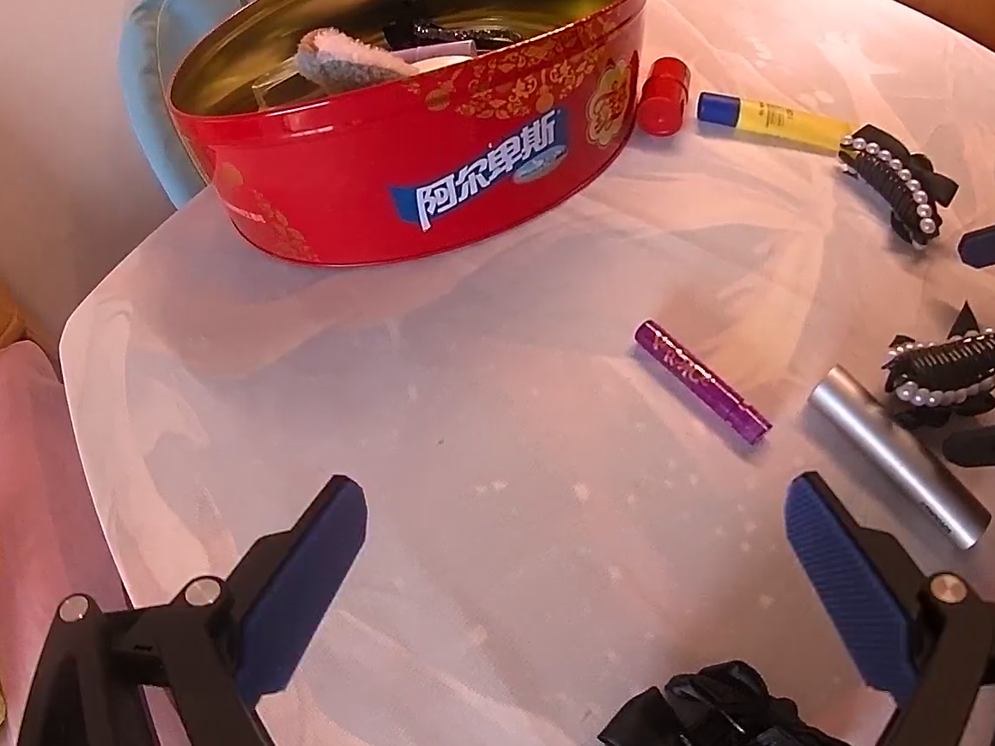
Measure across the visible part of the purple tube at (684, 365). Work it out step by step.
Actual size ≈ 5.9 cm
Opposite edges: (640, 326), (762, 436)
Size in pixels = sqrt((762 - 640)^2 + (436 - 326)^2) = 164 px
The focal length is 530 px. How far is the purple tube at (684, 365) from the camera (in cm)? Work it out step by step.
Distance = focal length * actual size / size in pixels = 530 * 5.9 / 164 = 19.1 cm
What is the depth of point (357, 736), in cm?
12.0
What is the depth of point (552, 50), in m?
0.17
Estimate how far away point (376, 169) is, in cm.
18.1
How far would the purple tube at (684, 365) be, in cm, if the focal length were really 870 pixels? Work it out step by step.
Distance = focal length * actual size / size in pixels = 870 * 5.9 / 164 = 31.3 cm
